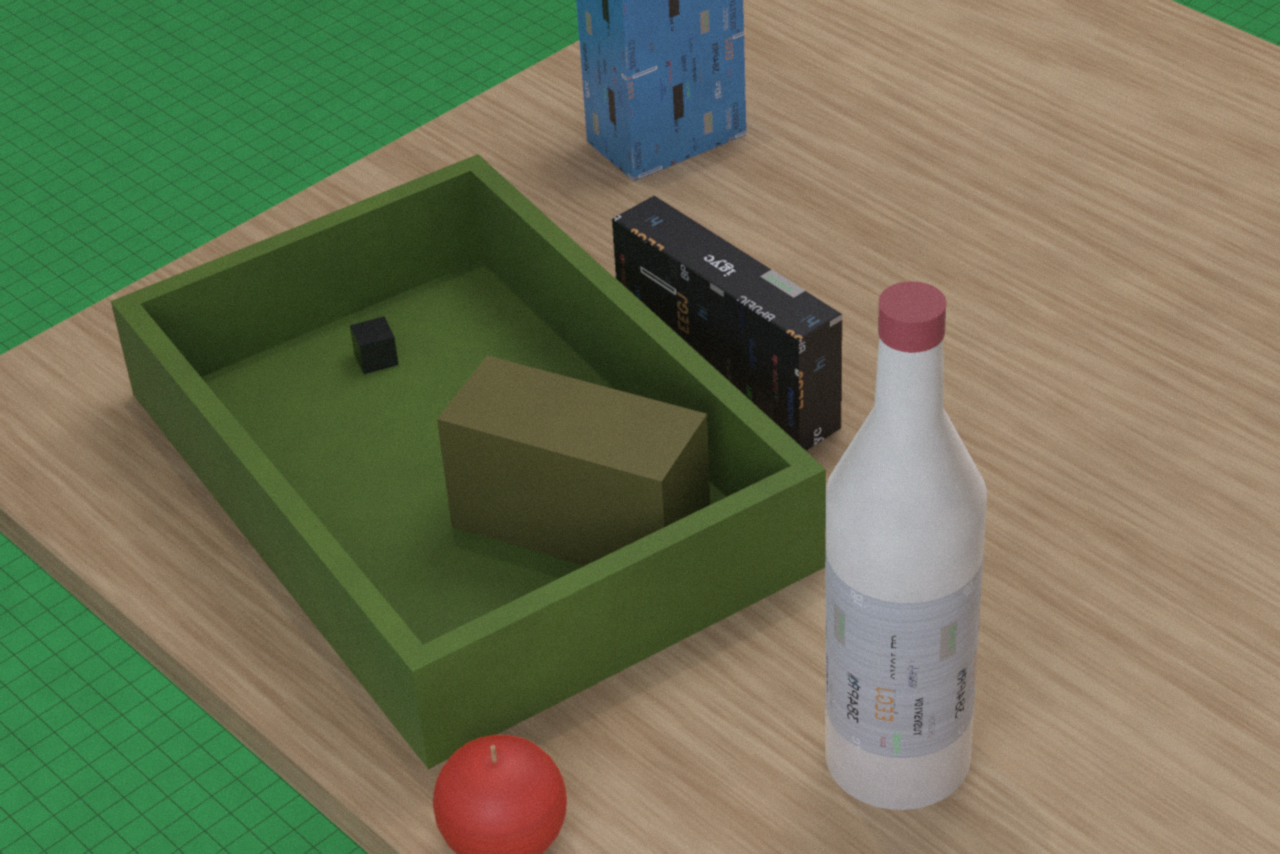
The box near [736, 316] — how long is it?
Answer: around 0.6 feet
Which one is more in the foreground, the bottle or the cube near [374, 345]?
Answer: I'd say the bottle.
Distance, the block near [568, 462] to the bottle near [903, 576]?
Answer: It comes to 0.9 feet.
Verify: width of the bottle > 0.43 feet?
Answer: No.
